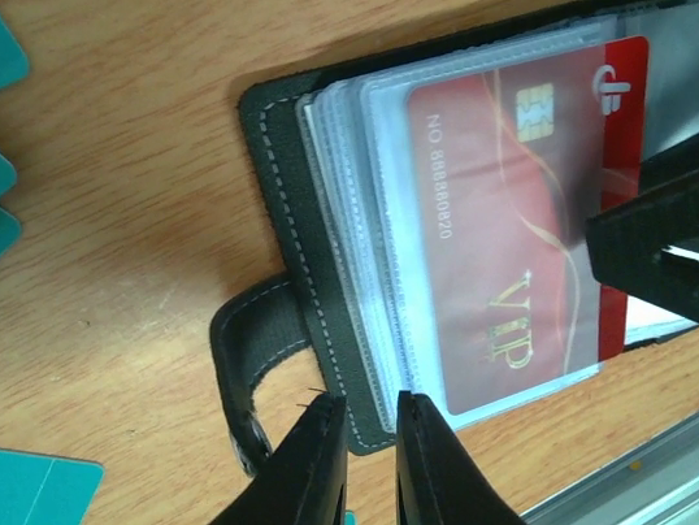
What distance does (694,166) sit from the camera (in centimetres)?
11.1

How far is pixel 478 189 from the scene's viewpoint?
106mm

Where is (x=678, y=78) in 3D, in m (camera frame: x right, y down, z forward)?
(0.078, -0.044, 0.115)

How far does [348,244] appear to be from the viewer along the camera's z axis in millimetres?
110

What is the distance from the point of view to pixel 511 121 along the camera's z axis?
10.1cm

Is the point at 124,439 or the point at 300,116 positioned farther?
the point at 124,439

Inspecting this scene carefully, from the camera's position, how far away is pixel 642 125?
0.351ft

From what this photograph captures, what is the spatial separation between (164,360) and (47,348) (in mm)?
23

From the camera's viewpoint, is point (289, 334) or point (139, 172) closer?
point (139, 172)

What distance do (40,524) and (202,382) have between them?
0.053m

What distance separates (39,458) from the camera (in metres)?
0.120

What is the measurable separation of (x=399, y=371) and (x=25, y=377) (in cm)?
8.2

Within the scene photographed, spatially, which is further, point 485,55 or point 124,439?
point 124,439

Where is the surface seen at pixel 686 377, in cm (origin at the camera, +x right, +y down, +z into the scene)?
(12.3, 4.2, 18.1)

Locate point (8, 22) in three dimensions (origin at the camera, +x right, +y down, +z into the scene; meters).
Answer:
(-0.055, -0.039, 0.083)

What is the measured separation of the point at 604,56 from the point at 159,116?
0.290 feet

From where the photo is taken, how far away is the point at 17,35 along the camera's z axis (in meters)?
0.084

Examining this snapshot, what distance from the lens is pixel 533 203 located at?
0.111m

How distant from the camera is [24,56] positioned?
0.085 metres

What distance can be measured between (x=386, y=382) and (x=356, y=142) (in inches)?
2.43

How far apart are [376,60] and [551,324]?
0.255 feet
